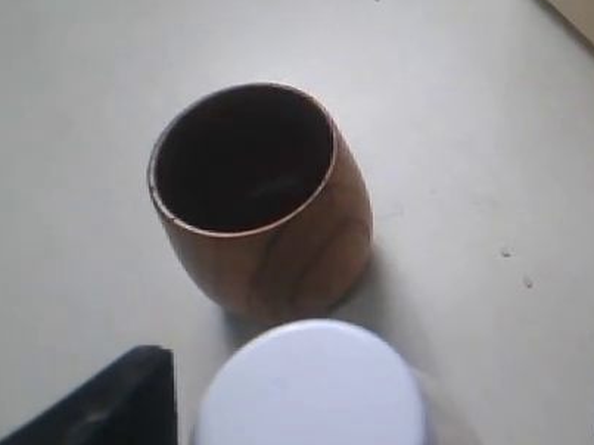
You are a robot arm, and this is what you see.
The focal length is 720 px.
**Question:** Measuring distance in pixels from the image's bottom edge, which of the white cap located at [313, 441] or the wooden cup located at [263, 199] is closer?
**Answer:** the white cap

**Question:** Which direction should the white cap located at [313, 441] be pushed, away from the camera or toward the camera, so it ends up the same distance from the lens as the wooden cup located at [263, 199]?
**Answer:** away from the camera

**Question:** Moving at the same steady speed straight from the camera, which could the gripper reach first, the wooden cup located at [263, 199] or the white cap located at [313, 441]?
**Answer:** the white cap

**Question:** Moving your eyes upward from the bottom of the picture, which do you hit first: the wooden cup located at [263, 199] or the white cap located at [313, 441]?
**Answer:** the white cap

